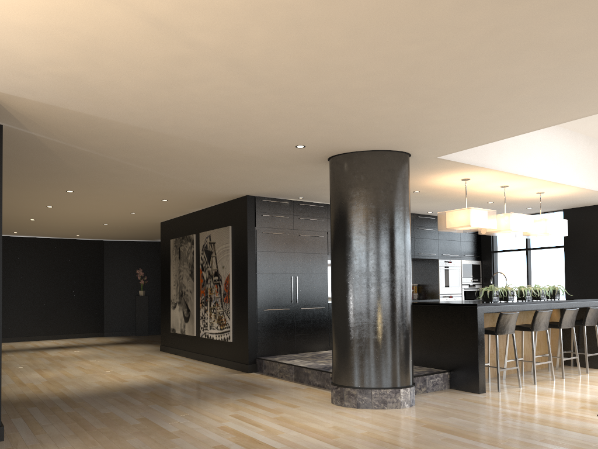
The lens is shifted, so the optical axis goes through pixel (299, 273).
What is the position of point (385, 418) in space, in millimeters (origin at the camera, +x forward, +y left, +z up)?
(5011, -843, -1407)

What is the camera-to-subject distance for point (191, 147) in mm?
5303

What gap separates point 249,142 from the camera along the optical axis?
16.9 feet

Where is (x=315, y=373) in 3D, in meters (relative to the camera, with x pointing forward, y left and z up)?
(6.74, -0.22, -1.30)

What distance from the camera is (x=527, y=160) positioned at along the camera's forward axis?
6.89 metres

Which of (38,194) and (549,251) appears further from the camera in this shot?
(549,251)

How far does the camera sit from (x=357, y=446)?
163 inches

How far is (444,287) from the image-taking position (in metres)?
10.6

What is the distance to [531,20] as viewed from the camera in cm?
285

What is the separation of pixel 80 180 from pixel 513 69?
5.45 metres

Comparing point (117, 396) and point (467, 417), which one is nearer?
point (467, 417)

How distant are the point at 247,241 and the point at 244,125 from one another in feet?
11.3

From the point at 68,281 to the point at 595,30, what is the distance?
45.3ft

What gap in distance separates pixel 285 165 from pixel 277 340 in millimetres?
3142

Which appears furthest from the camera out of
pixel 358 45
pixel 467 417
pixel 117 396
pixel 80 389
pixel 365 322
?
pixel 80 389

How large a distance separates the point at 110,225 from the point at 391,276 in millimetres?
7951

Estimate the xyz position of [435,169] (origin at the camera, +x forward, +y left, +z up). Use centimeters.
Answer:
(643, -170, 130)

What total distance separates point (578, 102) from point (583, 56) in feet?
3.05

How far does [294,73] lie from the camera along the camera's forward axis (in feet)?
11.5

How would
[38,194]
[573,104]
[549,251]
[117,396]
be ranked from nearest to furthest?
[573,104] < [117,396] < [38,194] < [549,251]

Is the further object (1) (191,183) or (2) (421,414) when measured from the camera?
(1) (191,183)

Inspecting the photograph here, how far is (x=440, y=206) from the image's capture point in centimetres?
935

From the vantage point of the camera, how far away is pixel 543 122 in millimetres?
4628
